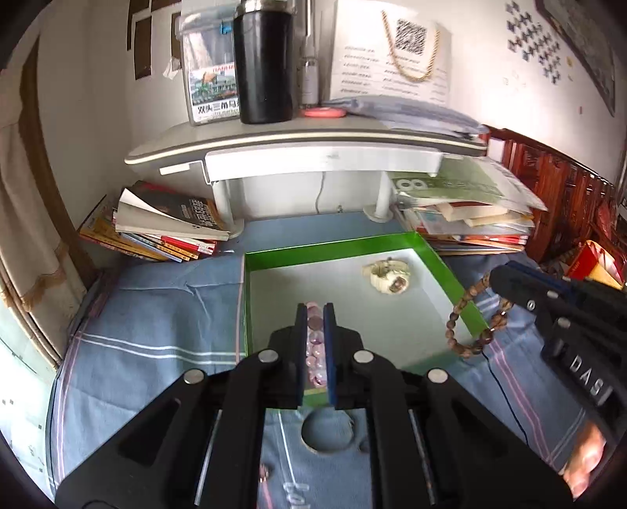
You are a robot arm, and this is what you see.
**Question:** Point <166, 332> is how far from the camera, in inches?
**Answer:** About 11.5 inches.

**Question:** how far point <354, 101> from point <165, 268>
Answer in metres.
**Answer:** About 0.420 metres.

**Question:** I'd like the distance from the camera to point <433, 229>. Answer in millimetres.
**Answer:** About 363 millimetres.

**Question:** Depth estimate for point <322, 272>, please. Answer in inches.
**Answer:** About 14.7 inches.

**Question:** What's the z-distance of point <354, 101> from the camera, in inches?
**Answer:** About 9.4 inches.

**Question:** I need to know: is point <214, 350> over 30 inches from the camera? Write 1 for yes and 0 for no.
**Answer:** 0

